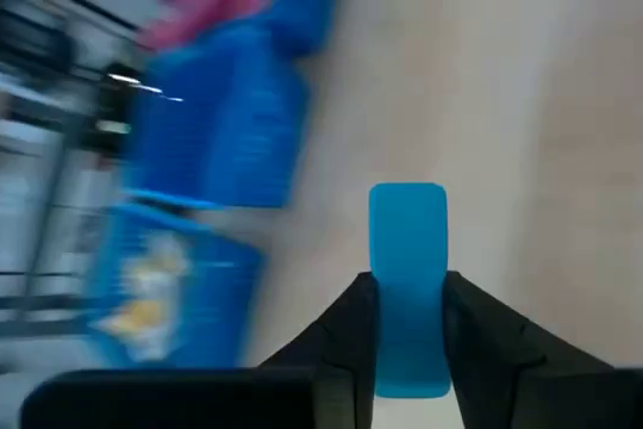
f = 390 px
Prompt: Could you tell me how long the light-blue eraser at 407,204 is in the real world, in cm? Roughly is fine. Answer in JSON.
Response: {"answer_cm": 5}

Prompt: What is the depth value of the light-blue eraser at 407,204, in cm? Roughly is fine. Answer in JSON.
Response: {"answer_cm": 10}

